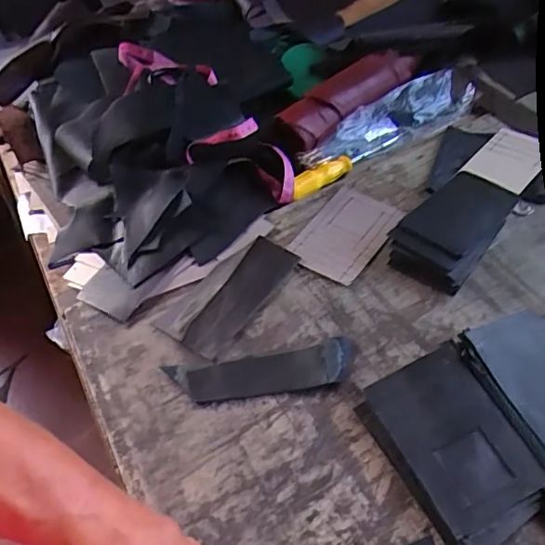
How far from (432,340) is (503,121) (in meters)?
0.382

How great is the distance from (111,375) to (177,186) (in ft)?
0.829

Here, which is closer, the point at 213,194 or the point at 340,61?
the point at 213,194

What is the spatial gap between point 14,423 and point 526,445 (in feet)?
1.245

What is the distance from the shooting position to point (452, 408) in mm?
455

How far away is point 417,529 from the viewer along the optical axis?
41.6cm

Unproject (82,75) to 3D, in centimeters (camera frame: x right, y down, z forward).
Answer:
(-29.2, -30.2, 82.3)

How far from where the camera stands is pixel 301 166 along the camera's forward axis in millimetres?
724

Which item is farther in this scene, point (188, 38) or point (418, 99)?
point (188, 38)

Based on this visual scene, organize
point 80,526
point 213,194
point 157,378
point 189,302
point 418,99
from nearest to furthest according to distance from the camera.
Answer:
point 80,526 → point 157,378 → point 189,302 → point 213,194 → point 418,99

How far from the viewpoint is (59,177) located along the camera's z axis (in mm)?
742

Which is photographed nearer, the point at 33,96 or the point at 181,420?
the point at 181,420

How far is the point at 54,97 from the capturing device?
822 millimetres

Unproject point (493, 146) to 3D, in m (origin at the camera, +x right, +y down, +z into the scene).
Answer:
(0.288, -0.165, 0.701)

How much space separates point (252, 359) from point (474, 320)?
226 millimetres

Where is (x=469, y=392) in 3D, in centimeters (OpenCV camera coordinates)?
(16.9, 10.3, 46.1)

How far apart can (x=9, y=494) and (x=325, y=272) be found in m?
0.371

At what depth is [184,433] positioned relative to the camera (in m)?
0.487

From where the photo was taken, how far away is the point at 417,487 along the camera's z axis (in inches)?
17.04

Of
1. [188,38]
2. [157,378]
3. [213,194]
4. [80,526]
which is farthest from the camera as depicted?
[188,38]

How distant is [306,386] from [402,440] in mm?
97

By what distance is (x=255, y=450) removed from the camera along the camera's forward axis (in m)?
0.468

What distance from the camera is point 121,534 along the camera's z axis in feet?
1.116
